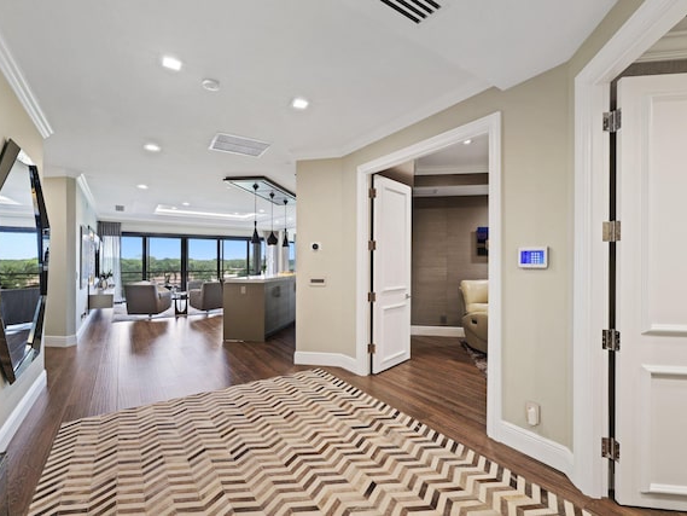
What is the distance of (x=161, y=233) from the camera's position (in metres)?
11.5

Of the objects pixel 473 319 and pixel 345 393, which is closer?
pixel 345 393

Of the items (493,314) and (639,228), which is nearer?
(639,228)

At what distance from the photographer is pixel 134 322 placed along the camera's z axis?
750cm

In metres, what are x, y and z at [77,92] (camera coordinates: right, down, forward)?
(-2.05, -1.27, 2.80)

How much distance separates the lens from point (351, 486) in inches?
78.7

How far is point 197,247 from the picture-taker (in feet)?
40.2

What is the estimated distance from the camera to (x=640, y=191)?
5.80 ft

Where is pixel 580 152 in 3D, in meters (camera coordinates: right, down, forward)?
(1.29, -0.57, 1.91)

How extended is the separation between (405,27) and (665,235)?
1.66 m

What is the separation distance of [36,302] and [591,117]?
14.0ft

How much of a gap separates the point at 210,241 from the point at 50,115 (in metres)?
9.54

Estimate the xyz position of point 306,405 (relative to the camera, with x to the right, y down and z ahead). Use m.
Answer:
(-0.32, 1.29, 3.13)

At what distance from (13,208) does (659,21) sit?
12.4ft

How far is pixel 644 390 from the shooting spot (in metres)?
1.77

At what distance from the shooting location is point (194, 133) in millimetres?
3710

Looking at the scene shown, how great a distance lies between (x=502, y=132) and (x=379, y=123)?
1342 millimetres

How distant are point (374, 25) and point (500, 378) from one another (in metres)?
2.36

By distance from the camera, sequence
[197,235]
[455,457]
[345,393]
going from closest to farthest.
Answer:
[455,457]
[345,393]
[197,235]

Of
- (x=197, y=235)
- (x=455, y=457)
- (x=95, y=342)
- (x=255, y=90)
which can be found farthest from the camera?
(x=197, y=235)

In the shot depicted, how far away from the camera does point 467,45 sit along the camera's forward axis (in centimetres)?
191

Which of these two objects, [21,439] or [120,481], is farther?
[21,439]

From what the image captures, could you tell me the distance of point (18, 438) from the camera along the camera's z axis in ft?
8.45
